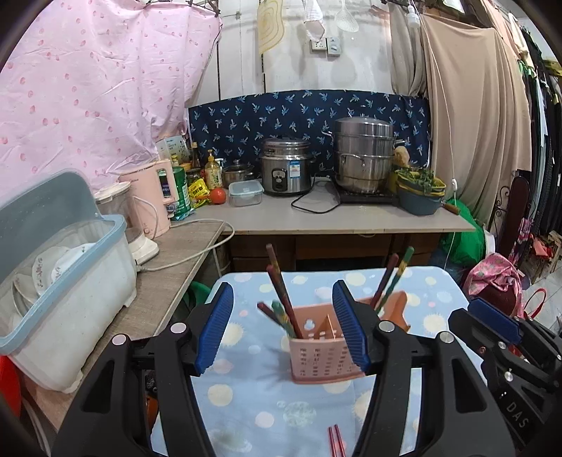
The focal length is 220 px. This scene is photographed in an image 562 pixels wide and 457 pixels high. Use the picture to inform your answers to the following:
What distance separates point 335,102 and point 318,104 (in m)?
0.10

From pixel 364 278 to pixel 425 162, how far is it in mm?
916

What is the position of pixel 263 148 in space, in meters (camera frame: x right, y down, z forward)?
(-0.082, -0.370, 0.955)

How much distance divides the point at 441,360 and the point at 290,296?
0.47 m

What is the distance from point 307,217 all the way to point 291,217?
0.06 metres

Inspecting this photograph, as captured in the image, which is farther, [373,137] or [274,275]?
[373,137]

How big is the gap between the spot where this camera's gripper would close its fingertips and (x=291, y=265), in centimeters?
83.1

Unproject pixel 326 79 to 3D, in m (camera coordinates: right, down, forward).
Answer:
(0.265, -0.886, 1.052)

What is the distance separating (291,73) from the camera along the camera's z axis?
1049 millimetres

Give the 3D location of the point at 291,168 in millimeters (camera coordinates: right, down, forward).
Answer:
(41, -265, 935)

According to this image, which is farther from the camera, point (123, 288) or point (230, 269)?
point (230, 269)

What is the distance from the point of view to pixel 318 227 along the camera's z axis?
735 mm

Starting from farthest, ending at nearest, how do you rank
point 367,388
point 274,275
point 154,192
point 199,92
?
point 199,92 → point 154,192 → point 367,388 → point 274,275

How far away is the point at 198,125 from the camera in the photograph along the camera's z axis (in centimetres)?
113.4

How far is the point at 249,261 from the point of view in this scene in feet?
3.09

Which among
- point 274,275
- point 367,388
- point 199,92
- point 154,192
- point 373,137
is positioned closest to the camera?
point 274,275

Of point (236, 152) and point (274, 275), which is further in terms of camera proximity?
point (236, 152)

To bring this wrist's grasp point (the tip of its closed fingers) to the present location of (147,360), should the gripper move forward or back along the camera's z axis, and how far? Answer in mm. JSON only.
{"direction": "back", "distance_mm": 70}

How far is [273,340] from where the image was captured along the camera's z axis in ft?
1.29

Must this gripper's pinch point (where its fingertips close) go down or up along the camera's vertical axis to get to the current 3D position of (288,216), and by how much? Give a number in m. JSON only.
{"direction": "up", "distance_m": 0.080}

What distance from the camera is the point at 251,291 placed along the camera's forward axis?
0.53 metres

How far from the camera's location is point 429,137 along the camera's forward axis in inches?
37.65

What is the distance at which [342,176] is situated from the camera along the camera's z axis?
91.6cm

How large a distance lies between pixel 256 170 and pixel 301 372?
108.5 centimetres

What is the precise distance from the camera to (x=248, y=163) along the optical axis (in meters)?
1.27

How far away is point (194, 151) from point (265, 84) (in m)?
0.58

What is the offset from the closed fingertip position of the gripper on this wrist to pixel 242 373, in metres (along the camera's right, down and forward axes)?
(-0.070, 0.229, 0.191)
